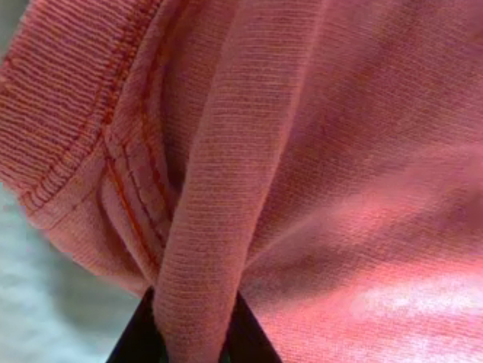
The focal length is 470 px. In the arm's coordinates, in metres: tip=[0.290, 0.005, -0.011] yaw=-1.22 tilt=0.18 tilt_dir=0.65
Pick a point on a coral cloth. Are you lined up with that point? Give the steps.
Coral cloth: pixel (204, 301)
Spot straight below the gripper: (188, 309)
Error right in the image ≈ 0.004 m
Error up in the image ≈ 0.013 m
Image right, in the arm's axes = (cos(yaw), sin(yaw)) = (cos(-1.22), sin(-1.22)) = (0.344, -0.939)
Image up, in the arm's axes = (-sin(yaw), cos(yaw)) = (0.939, 0.344)
Move = error right × image right + error up × image up = 0.004 × (0.344, -0.939) + 0.013 × (0.939, 0.344) = (0.014, 0.001) m
New position = tip + move = (0.290, 0.005) + (0.014, 0.001) = (0.304, 0.006) m
Length of the move = √(0.014² + 0.001²) = 0.014 m
Lined up (within 0.02 m)? 0.014 < 0.02, so yes
